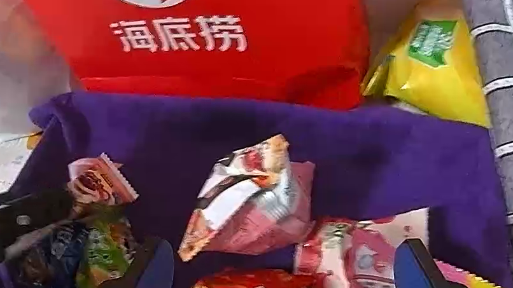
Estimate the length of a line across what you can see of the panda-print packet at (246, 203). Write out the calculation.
Real span ≈ 5.3 cm
Edges: (241, 150), (251, 253)
Span in pixels = sqrt((251 - 241)^2 + (253 - 150)^2) = 103 px
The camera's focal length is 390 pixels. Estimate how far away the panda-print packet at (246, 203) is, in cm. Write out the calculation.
Distance = focal length * real span / span in pixels = 390 * 5.3 / 103 = 20.1 cm
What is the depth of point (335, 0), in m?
0.193
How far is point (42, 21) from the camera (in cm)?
23.6
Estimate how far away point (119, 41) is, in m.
0.243
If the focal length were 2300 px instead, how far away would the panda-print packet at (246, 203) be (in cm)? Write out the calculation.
Distance = focal length * real span / span in pixels = 2300 * 5.3 / 103 = 118.3 cm
